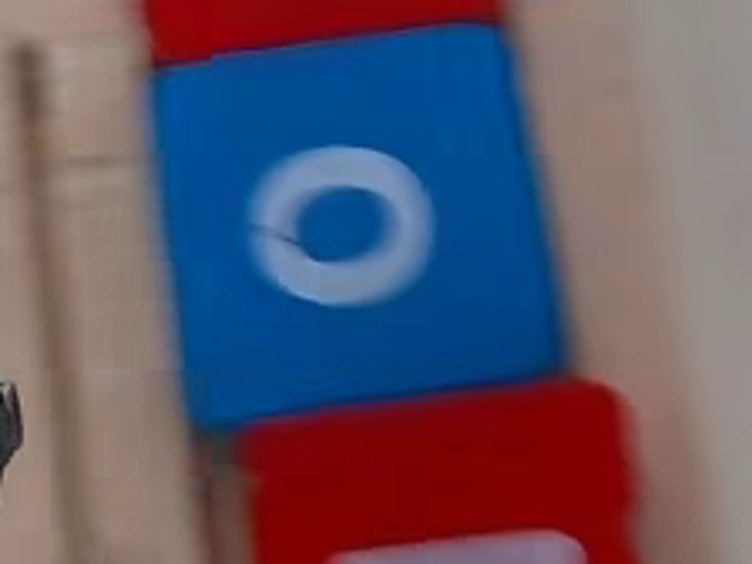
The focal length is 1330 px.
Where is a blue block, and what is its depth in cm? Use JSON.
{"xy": [354, 223], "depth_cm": 11.2}
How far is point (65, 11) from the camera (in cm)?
12.3
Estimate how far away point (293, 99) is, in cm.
11.4
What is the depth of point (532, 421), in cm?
10.3
